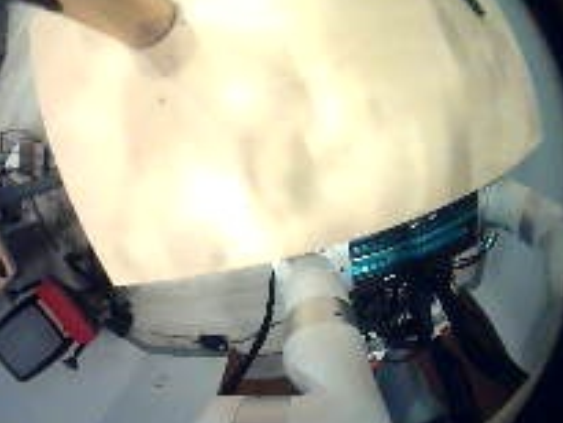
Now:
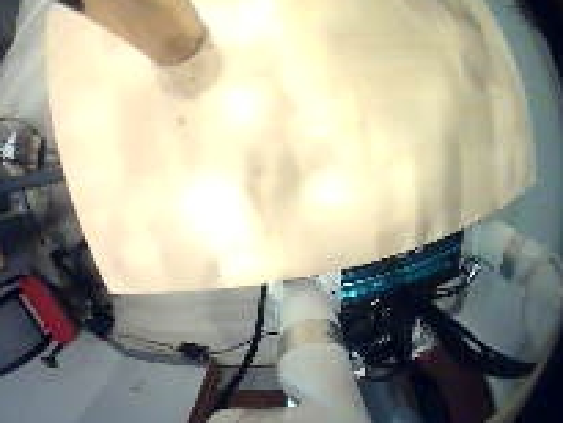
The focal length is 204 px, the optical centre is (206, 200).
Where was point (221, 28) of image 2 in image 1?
[193, 6]
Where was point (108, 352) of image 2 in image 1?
[129, 350]
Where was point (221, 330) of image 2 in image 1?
[240, 319]
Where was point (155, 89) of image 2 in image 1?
[135, 74]
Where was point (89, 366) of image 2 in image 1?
[110, 365]
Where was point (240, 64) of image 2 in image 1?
[216, 38]
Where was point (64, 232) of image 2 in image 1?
[75, 234]
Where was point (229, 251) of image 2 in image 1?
[227, 231]
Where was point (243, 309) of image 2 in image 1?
[260, 295]
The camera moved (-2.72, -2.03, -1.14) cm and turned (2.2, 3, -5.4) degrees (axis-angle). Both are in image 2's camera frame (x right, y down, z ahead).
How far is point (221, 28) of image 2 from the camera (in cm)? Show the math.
Same point in image 1: (193, 6)
Lens distortion: too large to triangulate
Depth by eye ≈ 25.4 cm
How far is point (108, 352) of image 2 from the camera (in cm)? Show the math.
Same point in image 1: (129, 350)
Lens distortion: too large to triangulate
Depth by eye ≈ 151.9 cm
